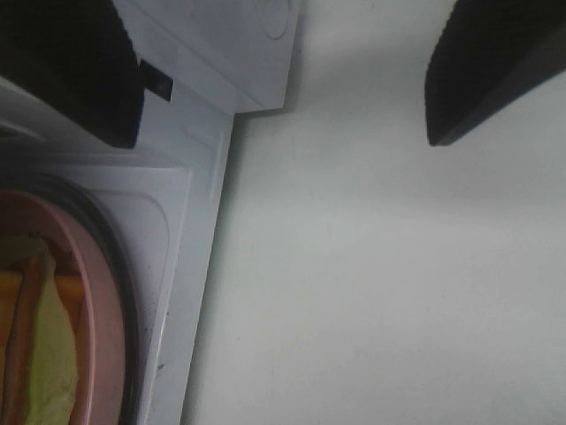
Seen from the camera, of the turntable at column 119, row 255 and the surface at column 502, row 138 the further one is the turntable at column 119, row 255.
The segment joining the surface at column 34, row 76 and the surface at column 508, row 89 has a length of 0.089 m.
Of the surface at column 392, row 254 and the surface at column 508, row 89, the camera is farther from the surface at column 392, row 254.
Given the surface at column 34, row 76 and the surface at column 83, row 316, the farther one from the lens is the surface at column 83, row 316.
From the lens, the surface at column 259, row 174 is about 0.279 m away.
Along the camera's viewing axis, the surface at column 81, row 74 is 0.091 m out.
